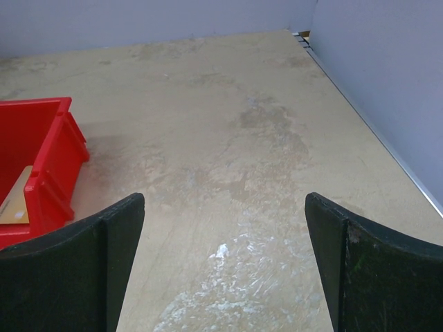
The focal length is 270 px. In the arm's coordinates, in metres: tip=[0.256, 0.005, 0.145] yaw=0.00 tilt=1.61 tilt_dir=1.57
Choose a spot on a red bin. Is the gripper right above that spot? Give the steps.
Red bin: at (48, 138)
Where the gripper would land: (228, 285)
Gap right in the image: about -0.181 m
Gap up in the image: about 0.120 m
Image right, in the arm's axes = (cos(yaw), sin(yaw)) = (cos(0.00), sin(0.00)) = (1.000, 0.000)
Image up, in the arm's axes = (-sin(yaw), cos(yaw)) = (0.000, 1.000)
Move = gap right * image right + gap up * image up = -0.181 * (1.000, 0.000) + 0.120 * (0.000, 1.000) = (-0.181, 0.120) m
New position = tip + move = (0.256, 0.005) + (-0.181, 0.120) = (0.075, 0.125) m
Distance to move = sqrt((-0.181)^2 + 0.120^2) = 0.217 m
Lined up (within 0.02 m)? 0.217 >= 0.02, so no
